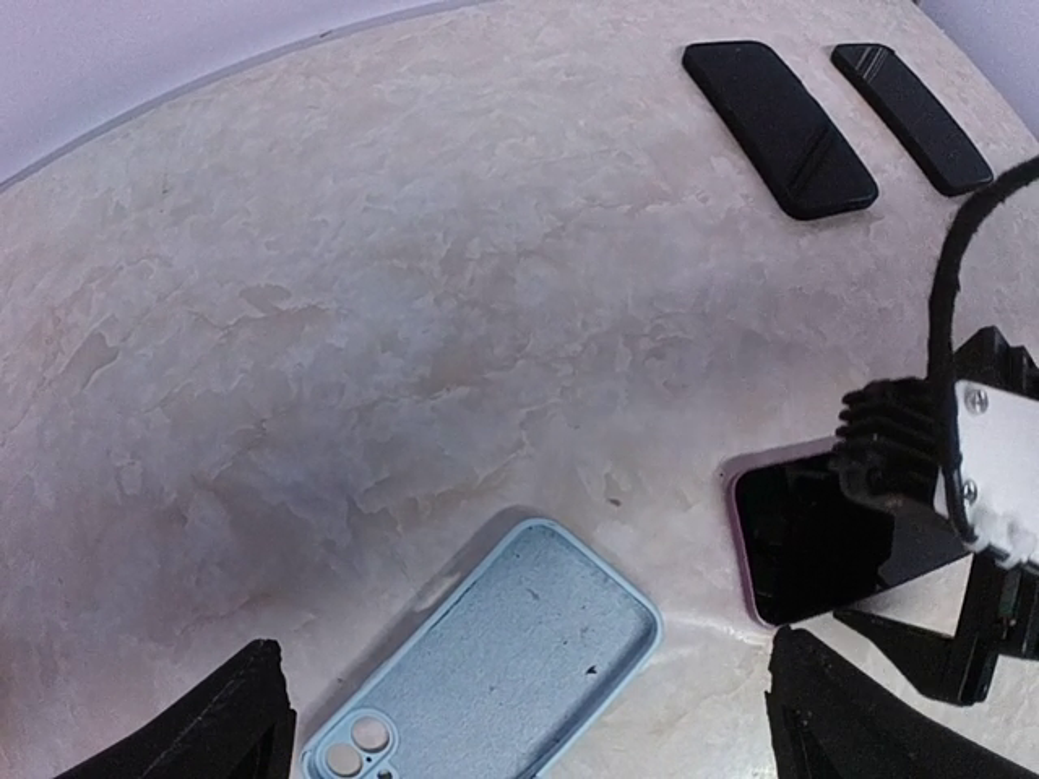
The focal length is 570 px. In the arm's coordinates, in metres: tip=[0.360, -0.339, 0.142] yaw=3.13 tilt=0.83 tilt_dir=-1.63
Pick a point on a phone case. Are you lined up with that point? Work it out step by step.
Phone case: at (536, 641)
Spot straight below the gripper: (510, 635)
Error right in the picture ≈ 0.010 m
Error up in the picture ≈ -0.003 m
Picture right, in the arm's axes = (cos(yaw), sin(yaw)) = (cos(3.13), sin(3.13)) = (-1.000, 0.012)
Picture up, in the arm's axes = (-sin(yaw), cos(yaw)) = (-0.012, -1.000)
Move = error right × picture right + error up × picture up = 0.010 × (-1.000, 0.012) + (-0.003) × (-0.012, -1.000) = (-0.010, 0.003) m
Target = tip + move = (0.360, -0.339) + (-0.010, 0.003) = (0.350, -0.336) m
Distance to move = √((-0.010)² + 0.003²) = 0.010 m
Lined up (within 0.02 m)? 0.010 < 0.02, so yes
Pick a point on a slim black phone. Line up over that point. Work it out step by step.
Slim black phone: at (817, 177)
Spot straight below the gripper: (510, 635)
Error right in the picture ≈ 0.182 m
Error up in the picture ≈ 0.234 m
Picture right, in the arm's axes = (cos(yaw), sin(yaw)) = (cos(3.13), sin(3.13)) = (-1.000, 0.012)
Picture up, in the arm's axes = (-sin(yaw), cos(yaw)) = (-0.012, -1.000)
Move = error right × picture right + error up × picture up = 0.182 × (-1.000, 0.012) + 0.234 × (-0.012, -1.000) = (-0.185, -0.232) m
Target = tip + move = (0.360, -0.339) + (-0.185, -0.232) = (0.175, -0.571) m
Distance to move = √((-0.185)² + (-0.232)²) = 0.297 m
Lined up already (within 0.02 m)? 0.297 ≥ 0.02, so no
